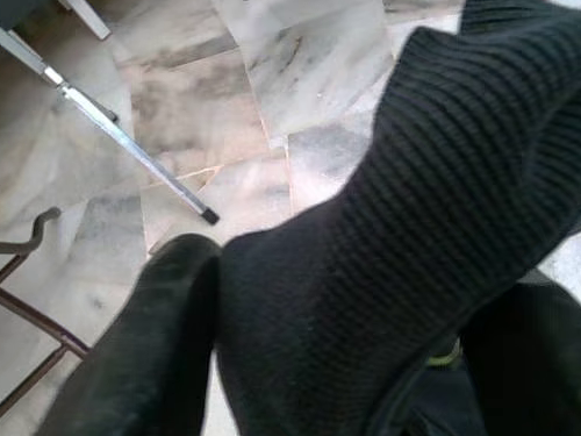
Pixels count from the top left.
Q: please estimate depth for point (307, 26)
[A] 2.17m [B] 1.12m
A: [B] 1.12m
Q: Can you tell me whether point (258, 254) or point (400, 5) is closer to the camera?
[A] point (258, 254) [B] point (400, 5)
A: [A] point (258, 254)
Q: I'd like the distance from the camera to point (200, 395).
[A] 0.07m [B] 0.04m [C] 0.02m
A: [A] 0.07m
